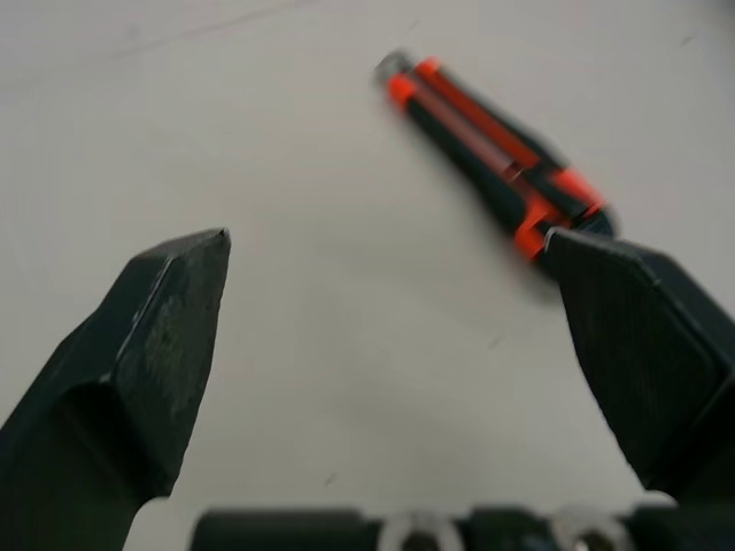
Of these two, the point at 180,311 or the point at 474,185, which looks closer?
the point at 180,311

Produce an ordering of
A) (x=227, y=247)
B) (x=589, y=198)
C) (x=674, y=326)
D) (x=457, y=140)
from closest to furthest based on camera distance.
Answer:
(x=674, y=326) < (x=227, y=247) < (x=589, y=198) < (x=457, y=140)

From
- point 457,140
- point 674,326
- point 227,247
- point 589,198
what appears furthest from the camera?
point 457,140

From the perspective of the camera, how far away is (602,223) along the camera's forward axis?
0.173 m

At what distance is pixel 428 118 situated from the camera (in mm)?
229

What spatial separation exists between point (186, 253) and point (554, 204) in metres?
0.153

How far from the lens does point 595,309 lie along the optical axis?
79mm

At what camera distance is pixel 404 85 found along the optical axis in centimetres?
24.4

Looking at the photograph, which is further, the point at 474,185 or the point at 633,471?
the point at 474,185

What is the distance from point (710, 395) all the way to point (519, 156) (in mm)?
162

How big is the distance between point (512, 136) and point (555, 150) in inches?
0.89

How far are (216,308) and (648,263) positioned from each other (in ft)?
0.250

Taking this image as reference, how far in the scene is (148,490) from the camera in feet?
0.213

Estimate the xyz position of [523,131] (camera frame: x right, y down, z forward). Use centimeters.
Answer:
(7.1, -6.5, 20.7)

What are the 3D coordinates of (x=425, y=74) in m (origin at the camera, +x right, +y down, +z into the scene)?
(0.031, -0.108, 0.244)

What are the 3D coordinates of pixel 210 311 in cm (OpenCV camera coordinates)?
(-3.0, 0.7, 8.6)

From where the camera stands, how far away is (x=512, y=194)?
7.57 inches

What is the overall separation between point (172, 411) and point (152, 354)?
0.011 meters

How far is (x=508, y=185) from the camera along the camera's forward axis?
0.196 metres

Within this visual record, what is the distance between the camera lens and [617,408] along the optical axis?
73 millimetres

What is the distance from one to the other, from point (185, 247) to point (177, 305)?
13 mm

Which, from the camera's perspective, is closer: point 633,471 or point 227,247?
point 633,471

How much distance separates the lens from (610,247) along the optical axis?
0.250 feet
